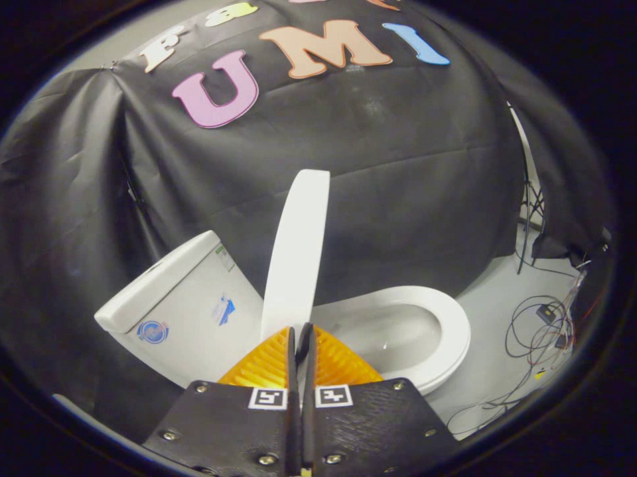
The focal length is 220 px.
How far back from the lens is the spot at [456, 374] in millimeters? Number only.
491
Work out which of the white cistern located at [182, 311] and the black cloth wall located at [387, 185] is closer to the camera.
white cistern
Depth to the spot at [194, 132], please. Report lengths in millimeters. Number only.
582
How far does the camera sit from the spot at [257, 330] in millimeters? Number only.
440
